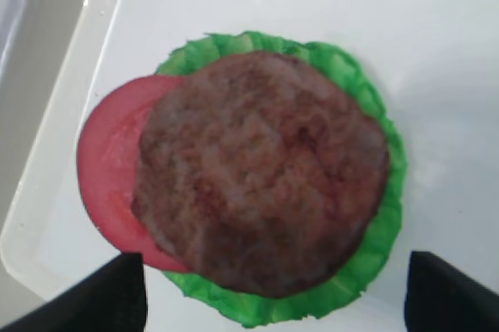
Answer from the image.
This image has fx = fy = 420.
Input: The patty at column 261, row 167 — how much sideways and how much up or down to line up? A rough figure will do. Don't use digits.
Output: left: four millimetres / up: twenty-five millimetres
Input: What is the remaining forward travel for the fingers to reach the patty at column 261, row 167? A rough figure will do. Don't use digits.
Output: twenty-eight millimetres
